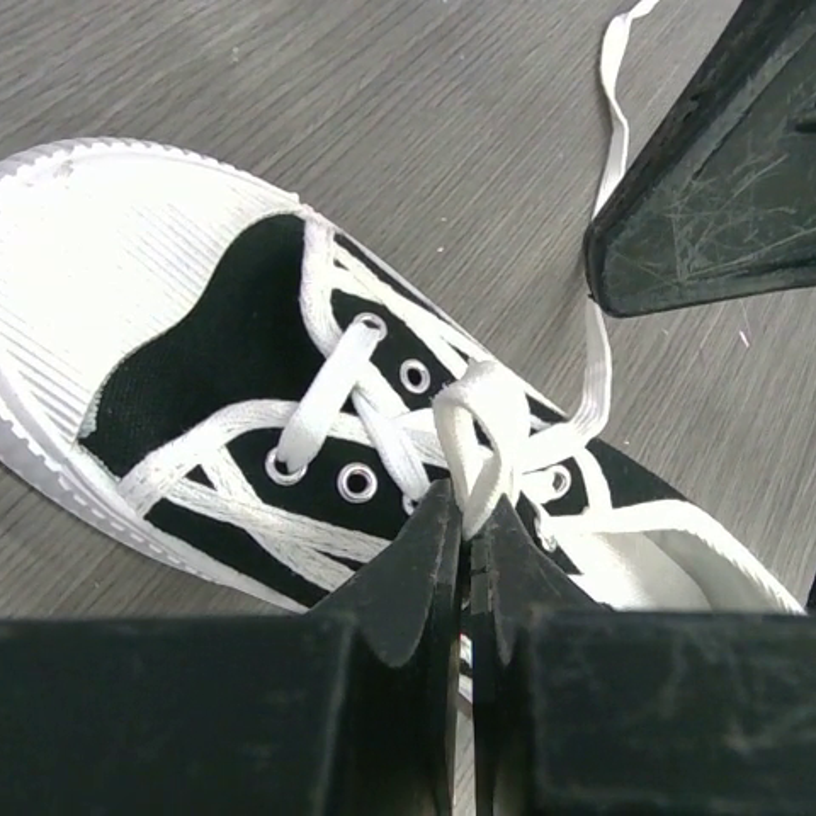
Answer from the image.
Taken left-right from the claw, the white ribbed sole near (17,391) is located 8.5 cm left.
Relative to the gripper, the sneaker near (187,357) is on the left.
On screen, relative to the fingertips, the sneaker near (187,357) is higher.
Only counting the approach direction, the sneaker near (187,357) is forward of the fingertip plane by 2.7 cm.
